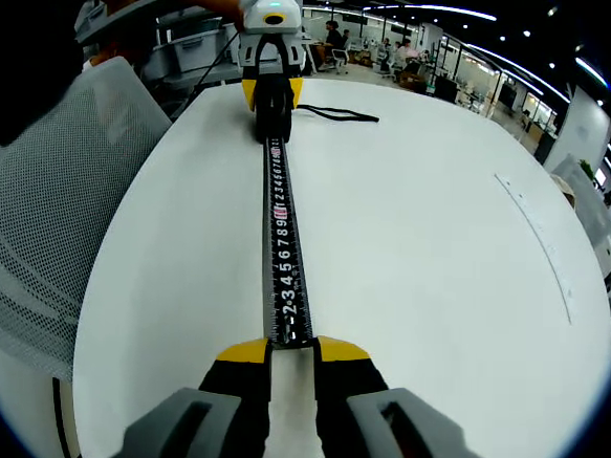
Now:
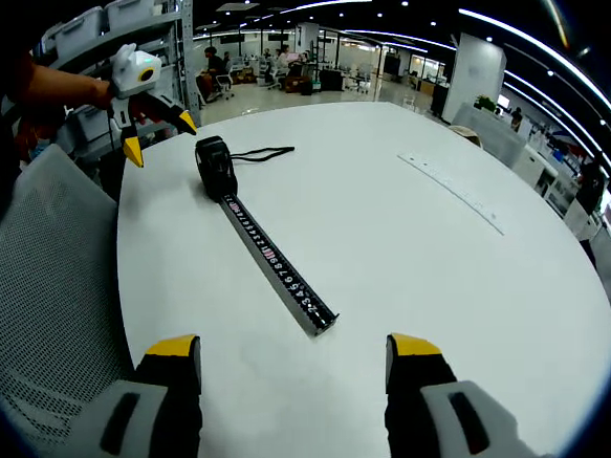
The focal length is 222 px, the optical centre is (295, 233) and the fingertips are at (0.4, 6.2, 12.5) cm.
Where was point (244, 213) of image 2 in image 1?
[282, 161]
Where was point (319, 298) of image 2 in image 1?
[306, 298]
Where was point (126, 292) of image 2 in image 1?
[126, 205]
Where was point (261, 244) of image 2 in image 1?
[279, 199]
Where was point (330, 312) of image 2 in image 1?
[309, 328]
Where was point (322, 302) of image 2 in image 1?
[307, 306]
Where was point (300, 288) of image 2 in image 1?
[291, 273]
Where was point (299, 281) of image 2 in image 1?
[295, 263]
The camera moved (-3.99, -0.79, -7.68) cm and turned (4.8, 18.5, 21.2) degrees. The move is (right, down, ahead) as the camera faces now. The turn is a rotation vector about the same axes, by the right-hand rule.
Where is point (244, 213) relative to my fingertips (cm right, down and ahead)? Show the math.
Match in image 1: (282, 161)
Lens distortion: small
Without the rotation = (282, 161) rotated by (-4.8, -18.5, -21.2) degrees = (184, 199)
Shift in x = 184 − 244 = -60 px
Pixels from centre = 184 − 295 = -111 px
Depth = (focal length × move right − pixels from centre × move ahead) / shift = (222 × (-3.99) − (-111) × (-7.68)) / (-60) = (-885.78 − 852.48) / (-60) = -1738.26 / (-60) = 29.0 cm
Right of the camera = (x − centre x) × depth / focal length = (244 − 295) × 29.0 / 222 = -6.7 cm
Down from the camera = (y − centre y) × depth / focal length = (213 − 233) × 29.0 / 222 = -2.6 cm
Offset = (right, down, depth) − fingertips = (-6.7, -2.6, 29.0) − (0.4, 6.2, 12.5) = (-7.1, -8.8, 16.5) cm
Is that point where the fingertips would close? no
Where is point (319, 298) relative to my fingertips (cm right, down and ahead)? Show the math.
Match in image 1: (306, 298)
Lens distortion: small
Without the rotation = (306, 298) rotated by (-4.8, -18.5, -21.2) degrees = (262, 325)
Shift in x = 262 − 319 = -57 px
Pixels from centre = 262 − 295 = -33 px
Depth = (focal length × move right − pixels from centre × move ahead) / shift = (222 × (-3.99) − (-33) × (-7.68)) / (-57) = (-885.78 − 253.44) / (-57) = -1139.22 / (-57) = 20.0 cm
Right of the camera = (x − centre x) × depth / focal length = (319 − 295) × 20.0 / 222 = 2.2 cm
Down from the camera = (y − centre y) × depth / focal length = (298 − 233) × 20.0 / 222 = 5.9 cm
Offset = (right, down, depth) − fingertips = (2.2, 5.9, 20.0) − (0.4, 6.2, 12.5) = (1.8, -0.3, 7.5) cm
Is that point where the fingertips would close? no
